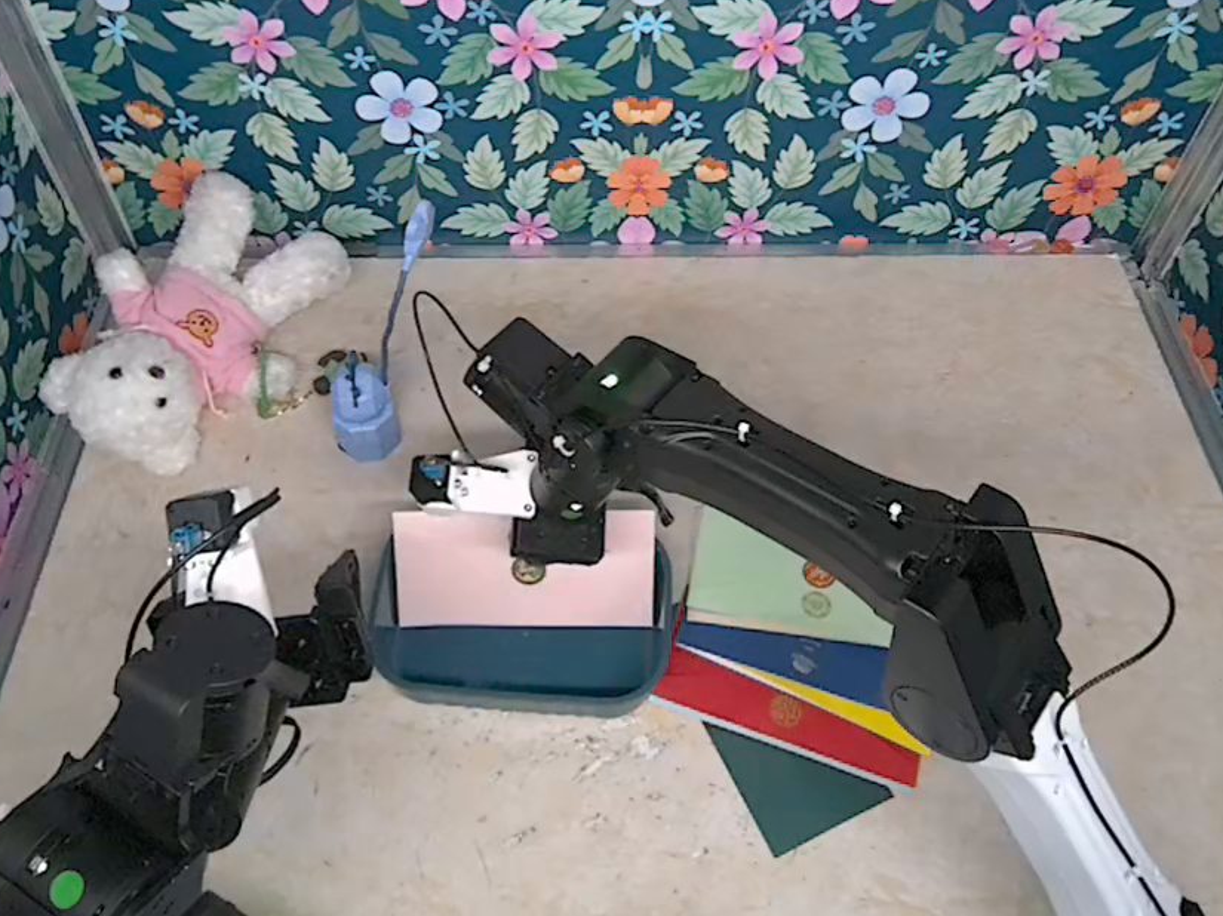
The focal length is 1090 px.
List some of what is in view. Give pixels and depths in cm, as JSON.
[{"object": "white teddy bear pink shirt", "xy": [186, 343], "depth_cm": 104.2}, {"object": "dark green envelope", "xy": [789, 798], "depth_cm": 85.6}]
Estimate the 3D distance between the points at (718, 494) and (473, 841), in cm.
40.2
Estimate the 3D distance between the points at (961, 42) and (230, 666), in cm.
89.0
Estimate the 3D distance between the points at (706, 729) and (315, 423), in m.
0.475
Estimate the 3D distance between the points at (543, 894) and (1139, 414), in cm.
73.9
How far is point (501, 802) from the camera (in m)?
0.857
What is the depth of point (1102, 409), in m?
1.096
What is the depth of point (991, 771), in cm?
59.0
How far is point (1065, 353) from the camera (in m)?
1.142
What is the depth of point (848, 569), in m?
0.584
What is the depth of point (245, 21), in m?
1.035
